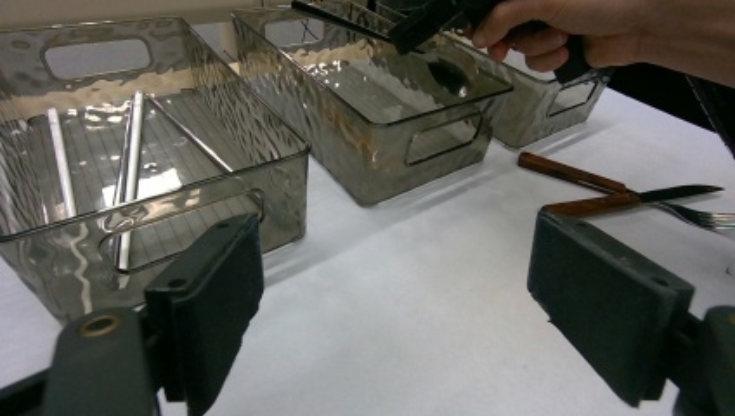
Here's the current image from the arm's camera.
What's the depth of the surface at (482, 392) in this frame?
Around 0.205 metres.

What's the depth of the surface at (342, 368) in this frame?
Around 0.208 metres.

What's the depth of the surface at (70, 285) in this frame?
Around 0.183 metres.

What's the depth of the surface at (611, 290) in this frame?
Around 0.074 metres.

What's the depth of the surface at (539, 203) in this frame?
Around 0.332 metres.

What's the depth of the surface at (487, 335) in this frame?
Around 0.231 metres.

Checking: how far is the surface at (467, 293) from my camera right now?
Around 0.253 metres.

